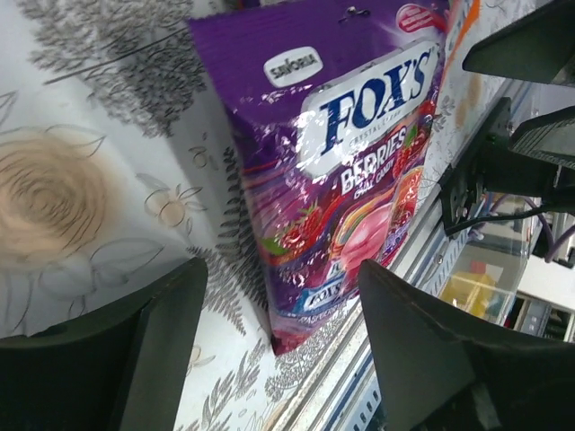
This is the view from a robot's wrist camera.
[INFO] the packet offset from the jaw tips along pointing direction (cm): 3.1
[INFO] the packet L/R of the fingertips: right
